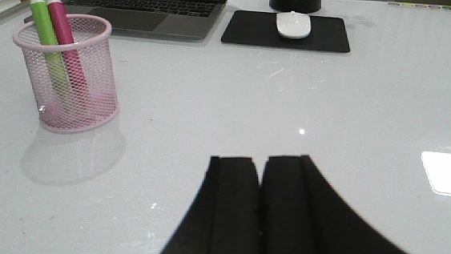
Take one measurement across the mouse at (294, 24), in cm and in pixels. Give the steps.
Physical size ≈ 5.6 cm
Edge pixels: (276, 24), (310, 24)
Apparent size = 310 - 276 = 34 px
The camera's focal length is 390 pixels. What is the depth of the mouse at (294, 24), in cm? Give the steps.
Distance = focal length × physical size / apparent size = 390 × 5.6 / 34 = 64.2 cm
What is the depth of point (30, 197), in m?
0.332
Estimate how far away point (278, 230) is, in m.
0.086
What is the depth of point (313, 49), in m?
0.623
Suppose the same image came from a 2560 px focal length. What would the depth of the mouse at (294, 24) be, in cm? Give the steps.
Distance = focal length × physical size / apparent size = 2560 × 5.6 / 34 = 421.6 cm
